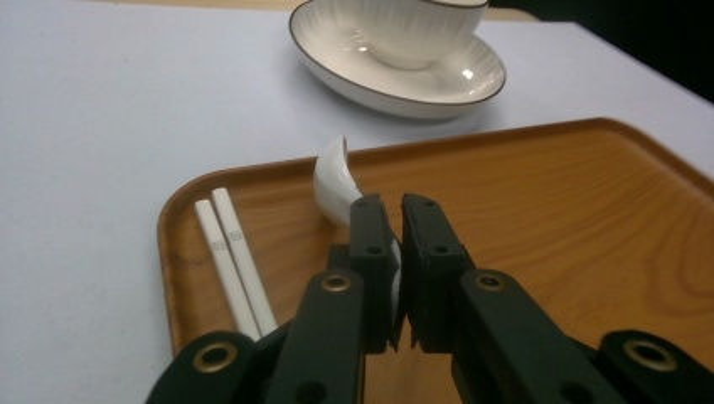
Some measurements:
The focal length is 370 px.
Q1. Tell me the distance from the viewpoint to point (603, 187). Give it in centimeters. A rough figure will do. Just the number.
A1. 26

Q2. From where this photo was taken, how far away is point (142, 280)? Give it in centimeters. A rough figure will do. Just the number.
A2. 15

Q3. If I'm looking through this camera, how far away is point (374, 21)? Give it in centimeters. A rough figure will do. Just the number.
A3. 26

Q4. Is point (162, 111) out past 10 cm from the camera?
A4. yes

Q5. Work out how far point (42, 179) is from the camera's viewpoint. Give it in centimeters. A rough figure will do. Just the number.
A5. 17

Q6. Give me the range from the camera to point (457, 154). Give it in centimeters. A rough figure will do. Just the number.
A6. 25

